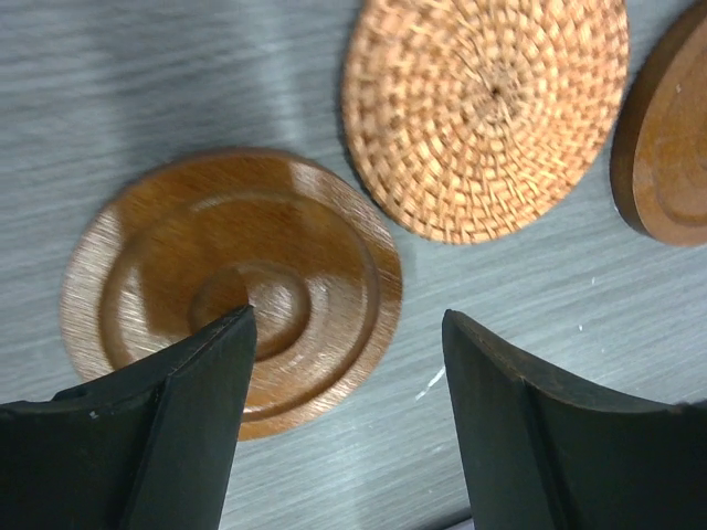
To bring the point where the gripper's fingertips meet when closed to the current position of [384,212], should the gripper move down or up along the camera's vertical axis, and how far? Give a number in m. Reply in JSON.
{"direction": "up", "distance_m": 0.036}

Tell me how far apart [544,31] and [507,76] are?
0.69 inches

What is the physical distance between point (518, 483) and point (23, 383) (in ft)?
0.497

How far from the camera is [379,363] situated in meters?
0.185

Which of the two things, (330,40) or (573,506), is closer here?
(573,506)

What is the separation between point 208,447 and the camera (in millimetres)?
100

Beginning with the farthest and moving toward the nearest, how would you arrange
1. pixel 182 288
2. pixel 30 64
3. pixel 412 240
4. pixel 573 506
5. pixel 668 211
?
pixel 668 211 → pixel 412 240 → pixel 182 288 → pixel 30 64 → pixel 573 506

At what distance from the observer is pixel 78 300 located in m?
0.128

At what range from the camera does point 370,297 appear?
159 mm

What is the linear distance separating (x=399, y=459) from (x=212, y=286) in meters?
0.139

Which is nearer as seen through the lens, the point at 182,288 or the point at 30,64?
the point at 30,64

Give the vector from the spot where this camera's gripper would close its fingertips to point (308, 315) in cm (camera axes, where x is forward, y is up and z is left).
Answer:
(0.4, 0.0, 1.4)

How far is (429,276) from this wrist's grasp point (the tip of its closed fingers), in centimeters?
4.2

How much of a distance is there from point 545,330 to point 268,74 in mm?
170

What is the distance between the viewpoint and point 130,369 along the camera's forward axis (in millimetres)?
89

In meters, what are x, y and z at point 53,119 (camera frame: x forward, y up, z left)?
(0.113, 0.039, 0.079)

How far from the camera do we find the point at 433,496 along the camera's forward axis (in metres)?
0.242

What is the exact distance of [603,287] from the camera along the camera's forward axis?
21.0 cm

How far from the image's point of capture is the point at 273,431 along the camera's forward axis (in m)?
0.169

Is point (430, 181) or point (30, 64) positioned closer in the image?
point (30, 64)

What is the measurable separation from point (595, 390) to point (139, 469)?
8.0cm

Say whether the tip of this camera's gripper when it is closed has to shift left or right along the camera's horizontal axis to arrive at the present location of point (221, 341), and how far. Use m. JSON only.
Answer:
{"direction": "left", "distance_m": 0.031}

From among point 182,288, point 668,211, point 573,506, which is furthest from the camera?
point 668,211

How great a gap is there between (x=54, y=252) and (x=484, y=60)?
0.144 m

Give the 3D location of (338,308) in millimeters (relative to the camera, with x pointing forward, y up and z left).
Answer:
(156, -15, 6)

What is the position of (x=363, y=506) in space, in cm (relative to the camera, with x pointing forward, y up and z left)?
(22.5, -12.6, -0.5)

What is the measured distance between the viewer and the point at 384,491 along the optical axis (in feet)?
0.742
